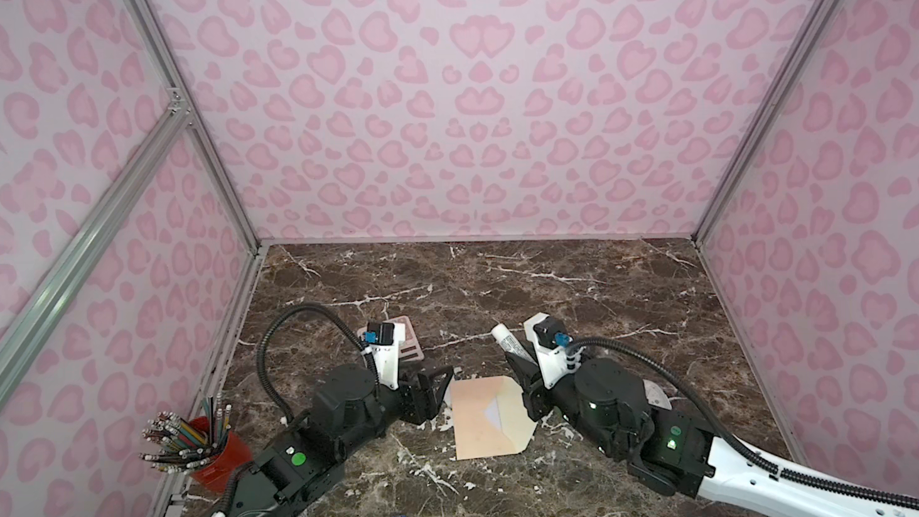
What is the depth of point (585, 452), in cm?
88.0
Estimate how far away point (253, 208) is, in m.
1.201
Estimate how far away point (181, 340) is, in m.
0.977
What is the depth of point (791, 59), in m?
0.893
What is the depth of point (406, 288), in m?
1.136
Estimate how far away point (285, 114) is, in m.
1.003
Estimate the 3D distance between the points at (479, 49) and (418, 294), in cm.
54.2
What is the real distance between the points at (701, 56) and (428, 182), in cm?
62.0
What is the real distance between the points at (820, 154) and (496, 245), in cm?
68.6
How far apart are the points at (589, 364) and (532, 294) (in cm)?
58.7
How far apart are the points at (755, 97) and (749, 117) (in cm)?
4.5
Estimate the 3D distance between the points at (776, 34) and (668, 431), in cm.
80.9
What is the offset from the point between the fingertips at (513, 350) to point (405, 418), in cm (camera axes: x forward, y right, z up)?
-5.0, -15.7, -8.7
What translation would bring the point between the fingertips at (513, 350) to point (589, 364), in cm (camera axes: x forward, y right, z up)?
-17.5, 6.5, 1.1
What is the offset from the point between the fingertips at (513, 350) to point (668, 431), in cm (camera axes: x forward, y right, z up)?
-18.4, 15.0, -6.2
